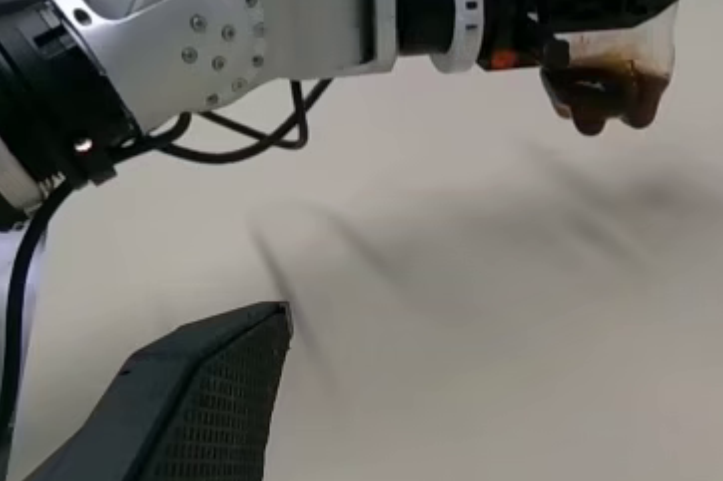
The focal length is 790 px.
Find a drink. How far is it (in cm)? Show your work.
Pixel: (596, 90)
Endpoints: (554, 103), (668, 85)
Apparent size = sqrt((668 - 554)**2 + (103 - 85)**2) = 115 px
True size ~ 6.1 cm
Distance from the camera = focal length * true size / apparent size = 790 * 6.1 / 115 = 41.9 cm
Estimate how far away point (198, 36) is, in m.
0.305
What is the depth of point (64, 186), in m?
0.305
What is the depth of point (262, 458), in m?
0.090
